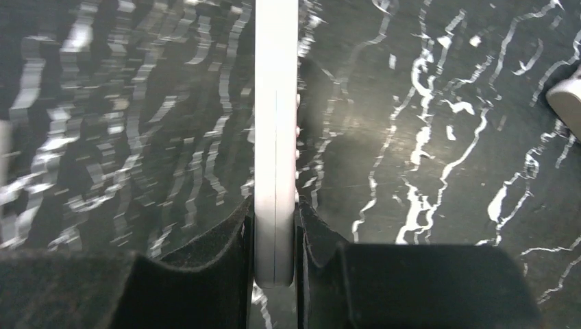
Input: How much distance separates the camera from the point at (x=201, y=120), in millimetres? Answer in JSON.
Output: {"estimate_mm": 248}
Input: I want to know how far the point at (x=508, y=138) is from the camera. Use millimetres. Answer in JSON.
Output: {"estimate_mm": 217}
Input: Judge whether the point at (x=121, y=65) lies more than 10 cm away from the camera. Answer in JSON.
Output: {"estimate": true}
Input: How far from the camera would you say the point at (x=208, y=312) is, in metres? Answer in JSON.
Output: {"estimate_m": 0.062}
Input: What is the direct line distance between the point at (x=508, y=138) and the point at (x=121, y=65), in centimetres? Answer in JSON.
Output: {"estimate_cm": 31.5}
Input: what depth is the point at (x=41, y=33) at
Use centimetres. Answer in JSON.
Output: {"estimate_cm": 26.1}
